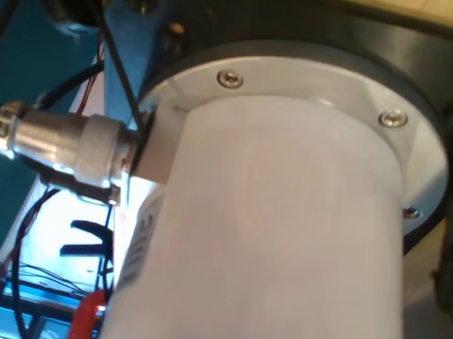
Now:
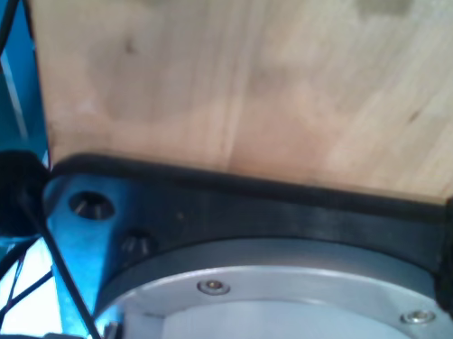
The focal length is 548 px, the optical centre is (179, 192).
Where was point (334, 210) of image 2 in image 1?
[333, 12]
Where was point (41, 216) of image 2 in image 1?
[100, 8]
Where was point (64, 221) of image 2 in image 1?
[118, 12]
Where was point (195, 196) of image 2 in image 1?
out of view
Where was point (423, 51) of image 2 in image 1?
out of view
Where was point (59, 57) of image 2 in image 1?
out of view
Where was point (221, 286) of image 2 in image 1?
[236, 79]
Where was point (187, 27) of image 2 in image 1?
out of view
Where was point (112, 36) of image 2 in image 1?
out of view
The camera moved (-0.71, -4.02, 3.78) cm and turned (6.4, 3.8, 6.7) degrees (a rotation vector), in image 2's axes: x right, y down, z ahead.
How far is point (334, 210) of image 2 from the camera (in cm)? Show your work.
Match in image 1: (333, 12)
Lens distortion: small
With the camera's turn undone = (333, 12) rotated by (-6.4, -3.8, -6.7) degrees = (273, 66)
Disparity in y = 66 - 210 = -144 px
Pixels from centre = 66 - 192 = -126 px
Depth = (focal length * move down - pixels from centre * move ahead) / disparity = (548 * (-4.02) - (-126) * 3.78) / (-144) = (-2202.96 - (-476.28)) / (-144) = -1726.68 / (-144) = 12.0 cm
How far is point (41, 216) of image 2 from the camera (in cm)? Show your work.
Match in image 1: (100, 8)
Lens distortion: small
With the camera's turn undone = (100, 8) rotated by (-6.4, -3.8, -6.7) degrees = (48, 84)
Disparity in y = 84 - 216 = -132 px
Pixels from centre = 84 - 192 = -108 px
Depth = (focal length * move down - pixels from centre * move ahead) / disparity = (548 * (-4.02) - (-108) * 3.78) / (-132) = (-2202.96 - (-408.24)) / (-132) = -1794.72 / (-132) = 13.6 cm
